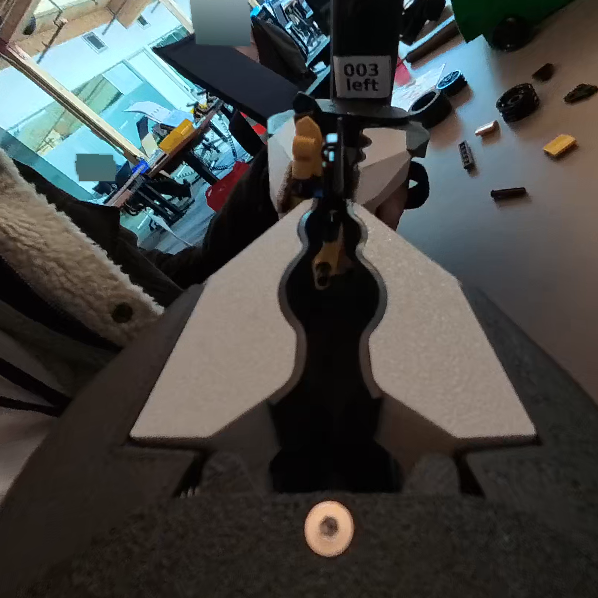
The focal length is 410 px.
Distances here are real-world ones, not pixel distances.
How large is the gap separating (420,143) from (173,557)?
205mm

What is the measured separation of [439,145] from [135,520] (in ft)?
1.293

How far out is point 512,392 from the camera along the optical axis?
0.229 feet

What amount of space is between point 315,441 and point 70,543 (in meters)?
0.191

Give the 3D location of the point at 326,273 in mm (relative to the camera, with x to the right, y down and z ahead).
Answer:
(11, -11, 156)

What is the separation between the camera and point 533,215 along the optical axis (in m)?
0.240

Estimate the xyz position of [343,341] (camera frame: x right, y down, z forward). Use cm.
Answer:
(3.1, 2.6, 27.5)

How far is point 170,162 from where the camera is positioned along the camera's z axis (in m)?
3.330

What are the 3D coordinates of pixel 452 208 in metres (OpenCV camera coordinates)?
(0.121, -0.072, 0.303)

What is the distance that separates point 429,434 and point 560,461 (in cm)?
1.9

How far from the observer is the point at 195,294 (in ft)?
0.316

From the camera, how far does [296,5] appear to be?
4554mm

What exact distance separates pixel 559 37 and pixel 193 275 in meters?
0.420

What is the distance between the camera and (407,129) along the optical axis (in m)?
0.225

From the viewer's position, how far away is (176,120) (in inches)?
144.86

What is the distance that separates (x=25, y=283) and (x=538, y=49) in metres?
0.477

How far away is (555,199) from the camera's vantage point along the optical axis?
0.234 metres

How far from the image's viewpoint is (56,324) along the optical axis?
0.316 meters
